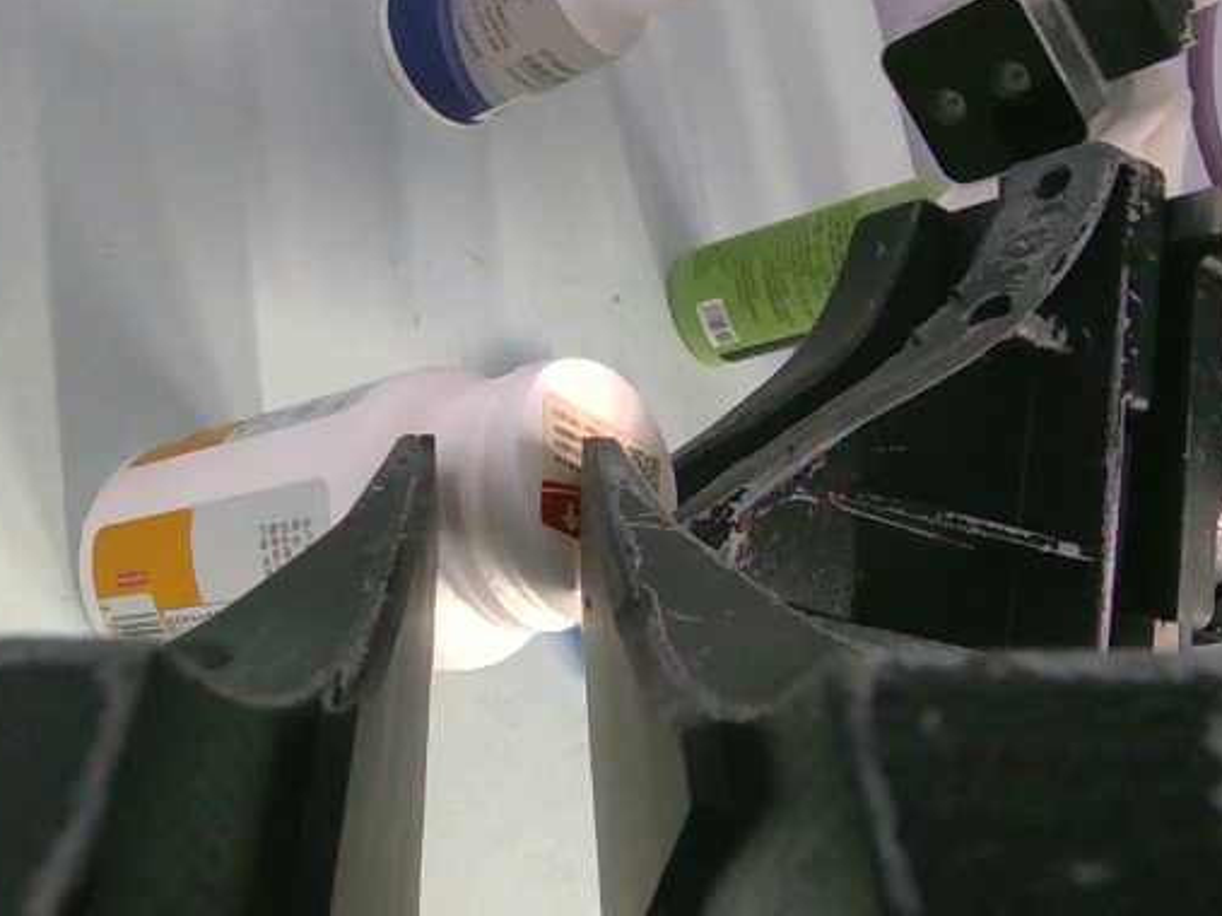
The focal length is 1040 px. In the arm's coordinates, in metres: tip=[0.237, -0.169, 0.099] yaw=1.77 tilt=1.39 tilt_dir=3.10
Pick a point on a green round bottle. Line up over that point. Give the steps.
Green round bottle: at (753, 283)
Going straight down, the gripper lands at: (519, 471)
Gap right in the picture ≈ 0.219 m
Gap up in the picture ≈ 0.132 m
Picture right, in the arm's axes = (cos(yaw), sin(yaw)) = (cos(1.77), sin(1.77)) = (-0.198, 0.980)
Picture up, in the arm's axes = (-sin(yaw), cos(yaw)) = (-0.980, -0.198)
Move = gap right × picture right + gap up × picture up = 0.219 × (-0.198, 0.980) + 0.132 × (-0.980, -0.198) = (-0.173, 0.188) m
Goal = tip + move = (0.237, -0.169) + (-0.173, 0.188) = (0.064, 0.019) m
Length of the move = √((-0.173)² + 0.188²) = 0.255 m
Lined up to begin with (within 0.02 m)? 0.255 ≥ 0.02, so no
